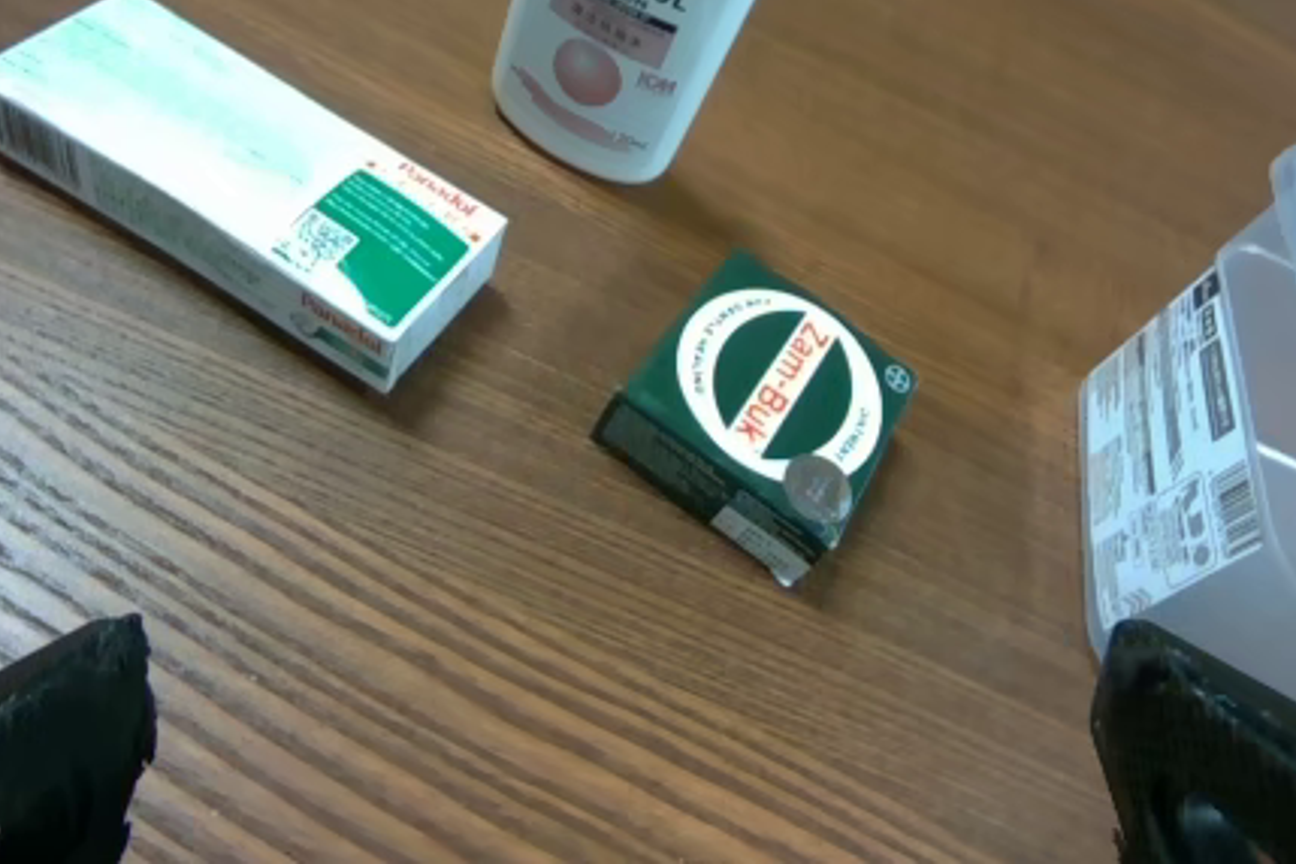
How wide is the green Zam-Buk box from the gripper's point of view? Roughly 6.1 cm.
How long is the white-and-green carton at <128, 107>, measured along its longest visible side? My estimate is 12.2 cm.
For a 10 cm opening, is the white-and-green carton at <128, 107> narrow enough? Yes
